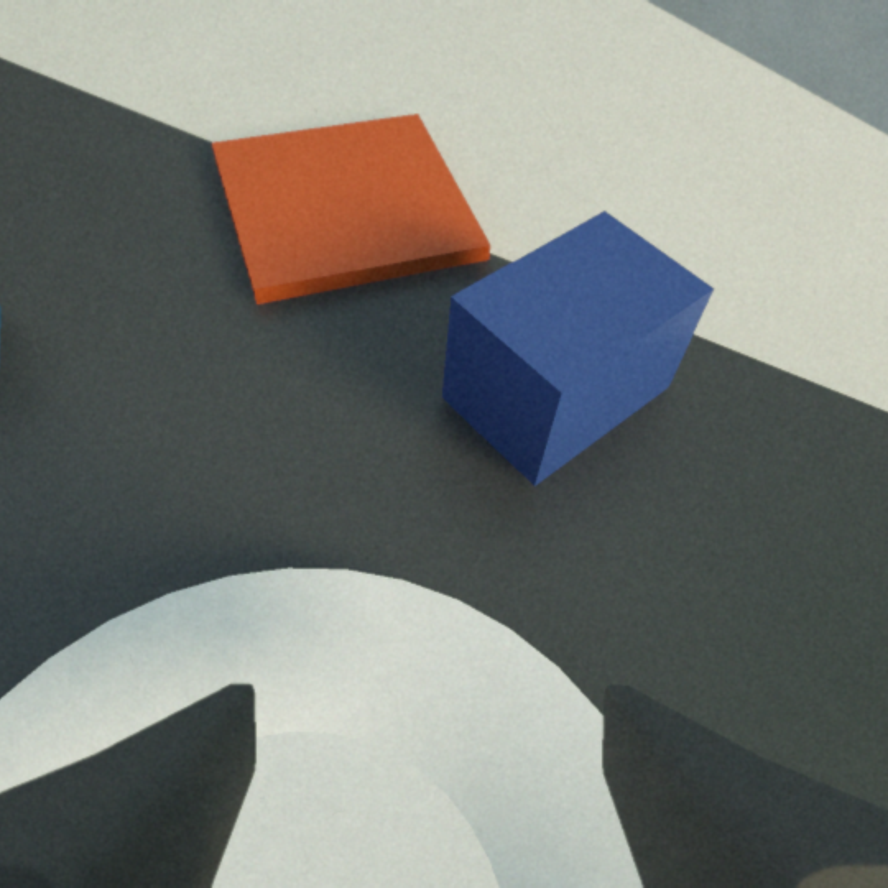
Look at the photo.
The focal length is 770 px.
Input: Would you say the block located at (x=569, y=342) is less than 20 cm from the gripper's fingertips?
Output: Yes.
Input: For alignment with point (x=231, y=614), what lateral step should the arm take?
Output: Left by 4.5 cm.
Input: Given the wrist camera frame, should the end effector be moved up or down to point directly at the tile located at (x=346, y=206)?
Output: Up.
Input: In which lateral direction, left or right, does the tile located at (x=346, y=206) sit relative to the gripper?
Output: Left.
Input: Checking alignment with point (x=622, y=633): does the arm go left or right?
Output: Right.
Input: Where does point (x=472, y=254) sit, left or right, with respect to the gripper?
Output: Right.
Input: How far past the fingertips, in the pointing direction, is the tile located at (x=346, y=206)?
Output: 15.4 cm.
Input: What's the along-axis gap between the gripper tips and point (x=231, y=614)?
Output: 4.8 cm.
